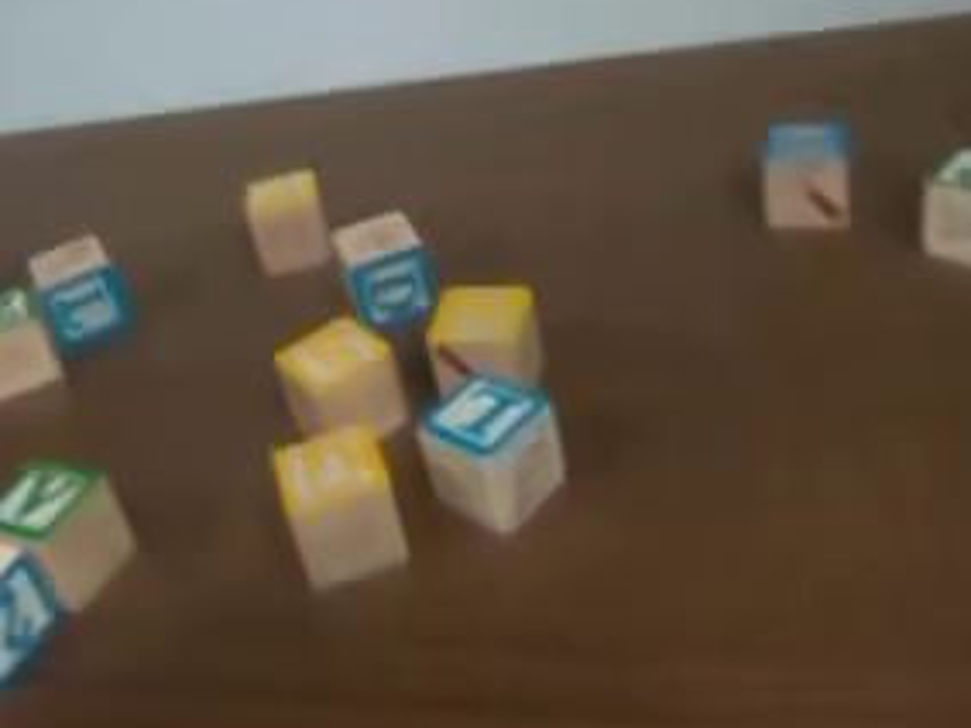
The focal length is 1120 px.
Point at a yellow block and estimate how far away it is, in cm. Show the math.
Location: (327, 468)
Opposite edges: (281, 485), (379, 454)
Size in pixels = sqrt((379 - 281)^2 + (485 - 454)^2) = 103 px
Real size ≈ 3.0 cm
Depth = focal length * real size / size in pixels = 1120 * 3.0 / 103 = 32.6 cm
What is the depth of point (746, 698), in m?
0.271
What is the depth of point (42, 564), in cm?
32.8
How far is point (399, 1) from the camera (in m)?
0.622
